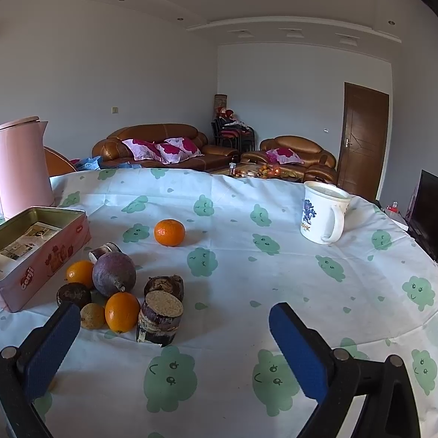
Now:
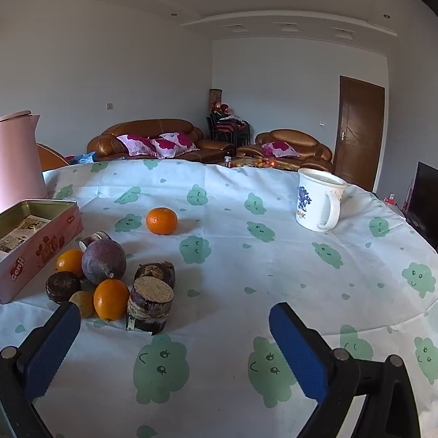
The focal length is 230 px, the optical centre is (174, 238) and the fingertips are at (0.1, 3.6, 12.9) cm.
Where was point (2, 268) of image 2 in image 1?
[12, 277]
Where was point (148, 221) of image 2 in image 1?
[156, 233]
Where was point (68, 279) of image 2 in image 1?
[79, 291]
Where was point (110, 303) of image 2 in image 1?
[121, 316]
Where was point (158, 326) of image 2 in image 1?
[167, 339]
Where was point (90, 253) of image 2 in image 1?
[101, 266]
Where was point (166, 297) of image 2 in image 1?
[176, 311]
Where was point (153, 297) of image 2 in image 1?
[164, 312]
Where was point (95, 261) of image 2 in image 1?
[106, 274]
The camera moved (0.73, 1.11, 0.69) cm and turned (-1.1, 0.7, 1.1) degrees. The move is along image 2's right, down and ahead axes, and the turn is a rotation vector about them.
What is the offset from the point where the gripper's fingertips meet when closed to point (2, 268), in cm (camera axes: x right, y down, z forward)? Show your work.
In image 1: (12, 277)
Lens distortion: too large to triangulate
Depth ≈ 20.6 cm
Right of the camera ≈ -19.6 cm
Down from the camera ≈ 3.4 cm
Offset = (right, down, depth) − fingertips = (-19.6, 3.4, 20.6) − (0.1, 3.6, 12.9) = (-19.7, -0.2, 7.7) cm
Between the fingers? no
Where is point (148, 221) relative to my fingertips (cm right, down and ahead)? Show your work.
In image 1: (156, 233)
Lens distortion: small
Without the rotation = (156, 233) rotated by (1.1, -0.7, -1.1) degrees = (153, 229)
Shift in y = 229 − 221 = 8 px, too small to triangulate
Depth ≈ 34.4 cm
Right of the camera = (x − centre x) × depth ÷ focal length = (148 − 174) × 34.4 ÷ 230 = -3.9 cm
Down from the camera = (y − centre y) × depth ÷ focal length = (221 − 238) × 34.4 ÷ 230 = -2.5 cm
Offset = (right, down, depth) − fingertips = (-3.9, -2.5, 34.4) − (0.1, 3.6, 12.9) = (-4.0, -6.1, 21.5) cm
Between the fingers? no
